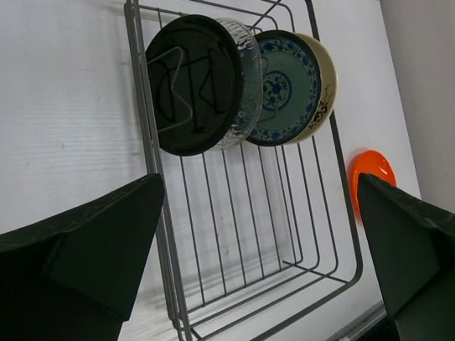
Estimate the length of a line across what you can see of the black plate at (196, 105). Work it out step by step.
Actual size ≈ 14.6 cm
Opposite edges: (186, 15), (207, 149)
Apparent size = √((207 - 186)² + (149 - 15)²) = 136 px
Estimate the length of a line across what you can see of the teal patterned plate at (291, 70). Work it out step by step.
Actual size ≈ 14.2 cm
Opposite edges: (281, 144), (291, 32)
Apparent size = √((291 - 281)² + (144 - 32)²) = 112 px
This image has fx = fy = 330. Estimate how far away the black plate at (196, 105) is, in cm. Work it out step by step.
Distance = focal length × actual size / apparent size = 330 × 14.6 / 136 = 35.4 cm
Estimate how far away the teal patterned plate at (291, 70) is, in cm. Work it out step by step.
Distance = focal length × actual size / apparent size = 330 × 14.2 / 112 = 41.8 cm
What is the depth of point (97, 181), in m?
0.350
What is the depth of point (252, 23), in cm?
53.3
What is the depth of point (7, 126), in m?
0.309
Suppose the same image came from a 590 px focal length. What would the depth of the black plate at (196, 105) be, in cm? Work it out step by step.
Distance = focal length × actual size / apparent size = 590 × 14.6 / 136 = 63.3 cm
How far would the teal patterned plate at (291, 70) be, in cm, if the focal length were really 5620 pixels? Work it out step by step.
Distance = focal length × actual size / apparent size = 5620 × 14.2 / 112 = 712.5 cm
